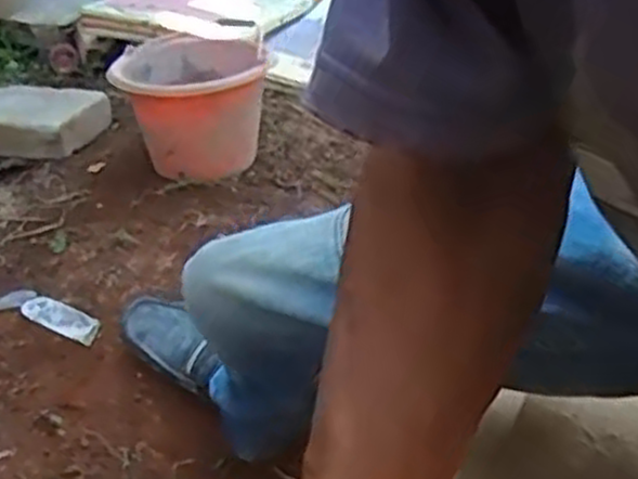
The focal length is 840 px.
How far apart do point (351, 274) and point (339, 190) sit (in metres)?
1.202

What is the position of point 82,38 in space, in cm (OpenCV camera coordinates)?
(-59.9, -51.0, 211.5)

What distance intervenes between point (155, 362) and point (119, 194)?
0.485 metres

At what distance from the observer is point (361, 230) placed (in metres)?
0.328

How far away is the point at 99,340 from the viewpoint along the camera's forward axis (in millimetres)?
1056

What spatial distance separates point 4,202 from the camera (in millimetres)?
1431

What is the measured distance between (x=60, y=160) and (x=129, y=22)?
0.595m

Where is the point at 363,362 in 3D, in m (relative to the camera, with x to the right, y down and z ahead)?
(0.015, 0.043, 0.294)

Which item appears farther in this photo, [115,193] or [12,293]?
[115,193]

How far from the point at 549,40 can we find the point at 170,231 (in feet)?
3.485

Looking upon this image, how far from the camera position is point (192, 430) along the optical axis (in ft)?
3.282

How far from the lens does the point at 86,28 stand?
6.811 feet

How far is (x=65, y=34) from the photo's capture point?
2166 millimetres

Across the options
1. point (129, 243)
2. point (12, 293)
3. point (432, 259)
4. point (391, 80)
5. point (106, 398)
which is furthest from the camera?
point (129, 243)

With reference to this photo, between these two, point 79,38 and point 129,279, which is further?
point 79,38

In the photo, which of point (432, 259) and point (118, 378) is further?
point (118, 378)

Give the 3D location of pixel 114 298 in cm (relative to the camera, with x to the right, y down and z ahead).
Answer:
(-27.2, 7.8, 110.7)

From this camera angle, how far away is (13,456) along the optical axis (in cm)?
93.9

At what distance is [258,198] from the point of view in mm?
1403

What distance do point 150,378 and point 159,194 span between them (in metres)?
0.458

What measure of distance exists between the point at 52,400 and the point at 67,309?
135 millimetres

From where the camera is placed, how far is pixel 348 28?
280 mm

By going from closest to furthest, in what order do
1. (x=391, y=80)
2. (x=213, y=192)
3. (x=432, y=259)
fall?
(x=391, y=80), (x=432, y=259), (x=213, y=192)
